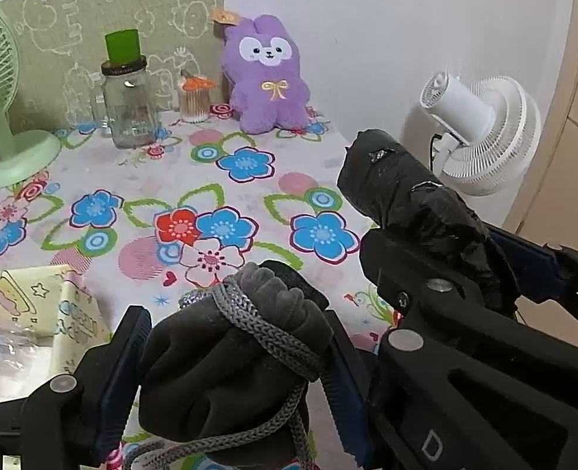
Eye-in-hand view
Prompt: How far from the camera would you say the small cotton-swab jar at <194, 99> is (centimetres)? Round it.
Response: 58 cm

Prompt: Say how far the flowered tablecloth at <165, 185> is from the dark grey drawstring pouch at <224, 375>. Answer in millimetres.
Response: 422 mm

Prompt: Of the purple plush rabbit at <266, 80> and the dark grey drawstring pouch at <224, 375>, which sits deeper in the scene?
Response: the purple plush rabbit

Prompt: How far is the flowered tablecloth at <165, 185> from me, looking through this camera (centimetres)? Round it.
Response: 47 cm

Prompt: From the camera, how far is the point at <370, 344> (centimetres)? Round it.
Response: 32 cm

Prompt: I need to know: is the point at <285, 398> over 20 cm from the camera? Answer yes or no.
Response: no

